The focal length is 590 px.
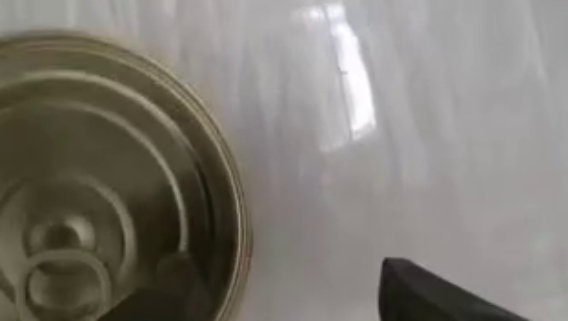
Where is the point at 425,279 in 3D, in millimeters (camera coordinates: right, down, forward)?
(22, 19, 95)

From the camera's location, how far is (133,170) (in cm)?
16.0

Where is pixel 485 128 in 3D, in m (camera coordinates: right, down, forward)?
(0.055, -0.009, 0.166)

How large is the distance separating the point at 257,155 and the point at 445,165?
0.052 m

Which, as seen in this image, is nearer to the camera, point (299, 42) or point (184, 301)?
point (184, 301)

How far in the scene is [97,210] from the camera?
160mm

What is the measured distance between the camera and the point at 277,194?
16.4 centimetres

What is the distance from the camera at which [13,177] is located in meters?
0.160

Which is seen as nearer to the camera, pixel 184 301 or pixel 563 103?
pixel 184 301

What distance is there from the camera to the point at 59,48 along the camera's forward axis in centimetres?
16.3

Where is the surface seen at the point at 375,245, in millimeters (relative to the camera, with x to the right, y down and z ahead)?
(25, 23, 164)

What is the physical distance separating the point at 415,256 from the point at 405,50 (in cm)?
5.7

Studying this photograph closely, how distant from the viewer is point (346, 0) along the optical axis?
6.53 inches

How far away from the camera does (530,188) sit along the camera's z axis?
0.165 m

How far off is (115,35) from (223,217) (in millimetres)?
60

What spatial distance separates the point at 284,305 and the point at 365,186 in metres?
0.040

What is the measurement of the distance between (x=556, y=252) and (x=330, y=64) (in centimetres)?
8.0

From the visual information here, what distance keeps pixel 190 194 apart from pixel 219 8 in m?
0.053

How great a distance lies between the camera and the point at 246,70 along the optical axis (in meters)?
0.165

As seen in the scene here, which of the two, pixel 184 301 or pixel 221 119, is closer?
pixel 184 301

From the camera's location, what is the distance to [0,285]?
15.9 cm
